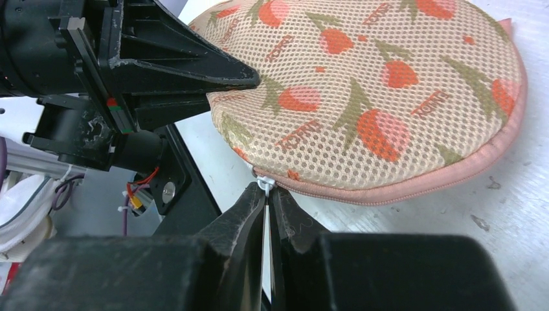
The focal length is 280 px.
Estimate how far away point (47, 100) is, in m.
0.311
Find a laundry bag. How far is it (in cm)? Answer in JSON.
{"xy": [369, 84], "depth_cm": 16.1}
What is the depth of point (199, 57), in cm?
17.2
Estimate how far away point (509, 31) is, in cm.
17.7
